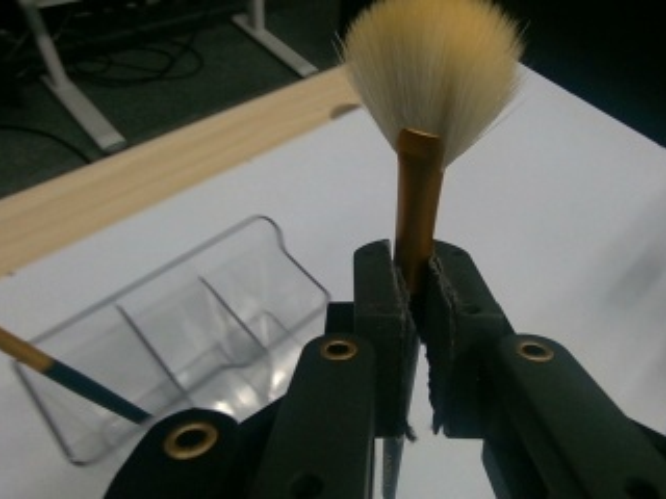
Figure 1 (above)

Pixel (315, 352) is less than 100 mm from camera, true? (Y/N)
Y
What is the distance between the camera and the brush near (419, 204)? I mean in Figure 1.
91 mm
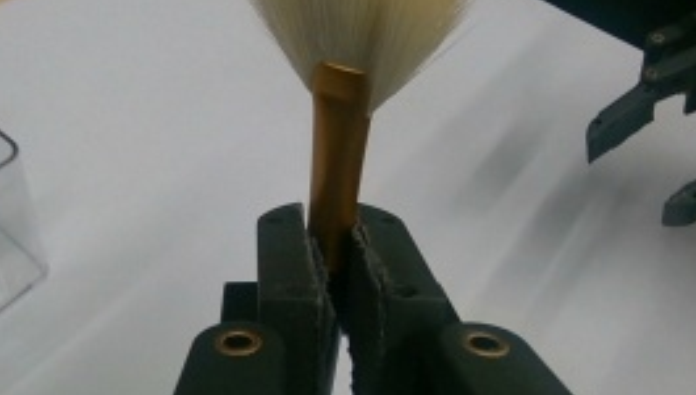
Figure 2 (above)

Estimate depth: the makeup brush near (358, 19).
82 mm
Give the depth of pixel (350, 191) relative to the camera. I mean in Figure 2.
97 mm
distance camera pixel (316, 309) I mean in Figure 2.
80 mm
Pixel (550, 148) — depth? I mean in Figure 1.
476 mm
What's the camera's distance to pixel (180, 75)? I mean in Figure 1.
1580 mm
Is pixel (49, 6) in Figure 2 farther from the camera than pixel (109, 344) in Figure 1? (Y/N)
Y
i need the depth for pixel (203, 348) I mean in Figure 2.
69 mm
